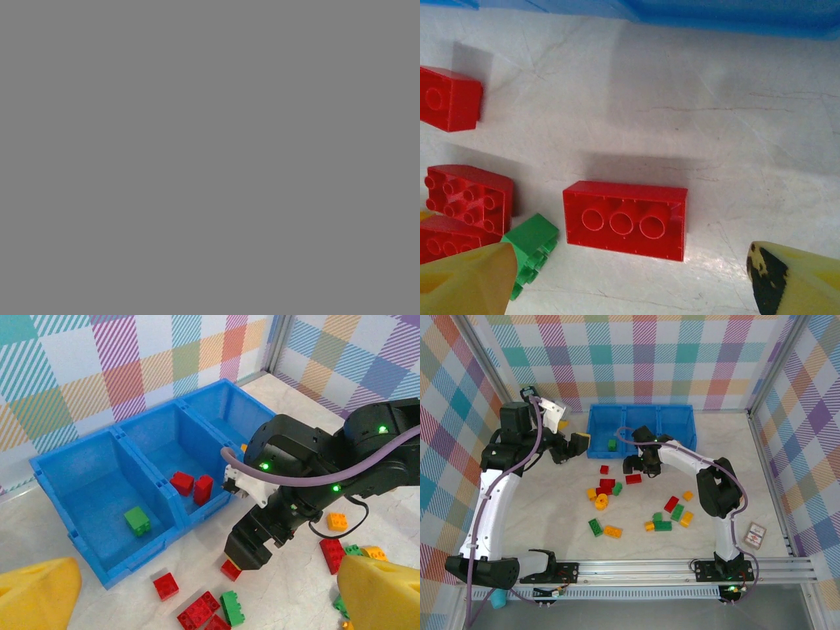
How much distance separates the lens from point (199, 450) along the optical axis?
56.6 centimetres

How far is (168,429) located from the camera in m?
0.595

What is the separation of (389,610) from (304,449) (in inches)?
8.13

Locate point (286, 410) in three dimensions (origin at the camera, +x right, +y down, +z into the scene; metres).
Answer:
(0.239, -0.184, 0.761)

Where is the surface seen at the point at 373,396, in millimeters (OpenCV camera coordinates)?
(486, -222, 740)

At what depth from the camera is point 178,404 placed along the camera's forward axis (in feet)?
1.820

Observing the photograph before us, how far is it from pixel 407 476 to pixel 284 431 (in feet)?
0.373

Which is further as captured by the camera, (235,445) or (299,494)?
(235,445)

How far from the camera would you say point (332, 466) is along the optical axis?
0.259 metres

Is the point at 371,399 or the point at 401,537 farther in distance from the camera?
the point at 371,399

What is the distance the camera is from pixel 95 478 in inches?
21.08

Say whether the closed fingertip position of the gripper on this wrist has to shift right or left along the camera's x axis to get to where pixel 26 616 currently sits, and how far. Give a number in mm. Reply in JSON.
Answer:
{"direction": "left", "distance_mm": 48}

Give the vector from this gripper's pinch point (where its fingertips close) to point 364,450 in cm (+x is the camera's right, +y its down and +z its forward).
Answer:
(14.5, -5.6, 14.3)

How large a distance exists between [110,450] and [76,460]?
2.60 inches

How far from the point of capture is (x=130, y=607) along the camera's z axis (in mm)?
407

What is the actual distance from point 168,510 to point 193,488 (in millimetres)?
132

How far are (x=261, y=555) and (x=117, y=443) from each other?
1.062ft

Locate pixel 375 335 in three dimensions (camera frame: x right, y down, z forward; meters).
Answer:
(0.444, -0.361, 0.668)

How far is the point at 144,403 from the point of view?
642 mm

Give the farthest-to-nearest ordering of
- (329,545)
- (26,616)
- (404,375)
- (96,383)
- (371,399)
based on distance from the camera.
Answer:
(371,399) → (404,375) → (96,383) → (329,545) → (26,616)

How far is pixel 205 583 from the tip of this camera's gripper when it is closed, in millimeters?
381

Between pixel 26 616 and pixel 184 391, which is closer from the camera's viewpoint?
pixel 26 616

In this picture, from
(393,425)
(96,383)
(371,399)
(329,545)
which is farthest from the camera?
(371,399)

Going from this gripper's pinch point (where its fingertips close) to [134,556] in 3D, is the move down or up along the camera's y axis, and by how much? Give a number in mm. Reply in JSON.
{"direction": "down", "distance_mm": 97}

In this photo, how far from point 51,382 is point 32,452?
0.153 metres

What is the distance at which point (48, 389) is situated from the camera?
1.521 ft

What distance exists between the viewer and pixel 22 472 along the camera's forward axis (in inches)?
20.79
